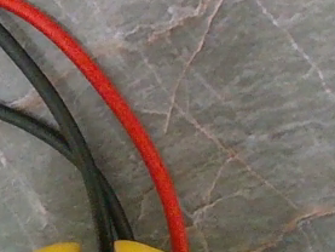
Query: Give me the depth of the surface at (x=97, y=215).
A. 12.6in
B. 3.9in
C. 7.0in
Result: B
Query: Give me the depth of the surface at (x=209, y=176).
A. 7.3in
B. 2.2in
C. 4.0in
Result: C
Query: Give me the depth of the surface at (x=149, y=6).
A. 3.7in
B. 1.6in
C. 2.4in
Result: A
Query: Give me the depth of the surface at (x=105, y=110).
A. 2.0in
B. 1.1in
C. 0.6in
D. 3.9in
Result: D
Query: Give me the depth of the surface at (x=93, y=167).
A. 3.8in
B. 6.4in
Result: A
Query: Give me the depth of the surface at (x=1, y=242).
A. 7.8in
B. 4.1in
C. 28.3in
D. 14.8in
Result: B
